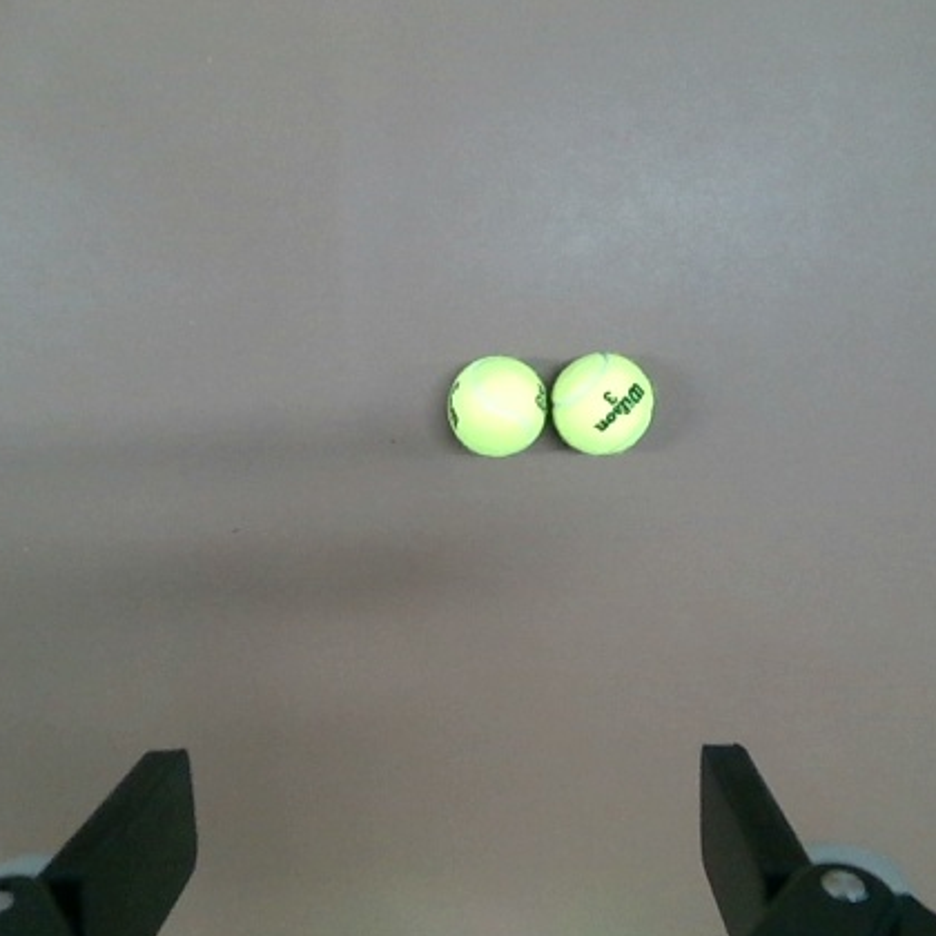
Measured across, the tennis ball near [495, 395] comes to 6 cm.
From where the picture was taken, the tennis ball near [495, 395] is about 56 cm away.
